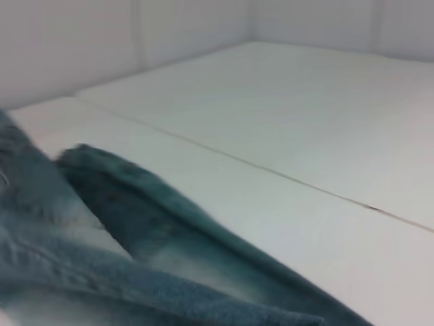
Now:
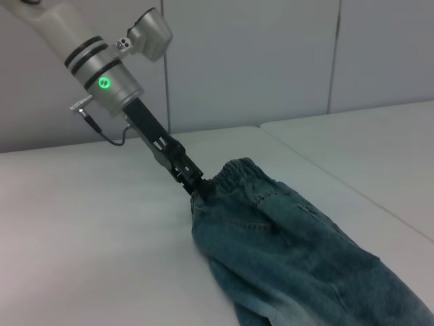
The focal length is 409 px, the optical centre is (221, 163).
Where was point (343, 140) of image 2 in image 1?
[157, 95]
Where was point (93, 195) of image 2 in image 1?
out of view
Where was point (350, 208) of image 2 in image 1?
[166, 151]
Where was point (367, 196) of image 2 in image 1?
[180, 138]
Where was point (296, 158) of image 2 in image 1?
[113, 120]
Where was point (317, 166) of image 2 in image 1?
[134, 122]
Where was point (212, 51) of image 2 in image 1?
out of view
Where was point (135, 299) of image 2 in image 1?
out of view
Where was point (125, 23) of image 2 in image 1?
out of view
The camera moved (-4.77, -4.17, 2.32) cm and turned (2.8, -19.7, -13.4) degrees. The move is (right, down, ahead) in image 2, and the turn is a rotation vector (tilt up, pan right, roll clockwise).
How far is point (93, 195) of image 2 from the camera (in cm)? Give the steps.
In image 1: out of view, so can't triangulate
Depth by eye: about 57.9 cm
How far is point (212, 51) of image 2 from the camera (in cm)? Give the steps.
In image 1: out of view, so can't triangulate
Depth by eye: about 77.0 cm
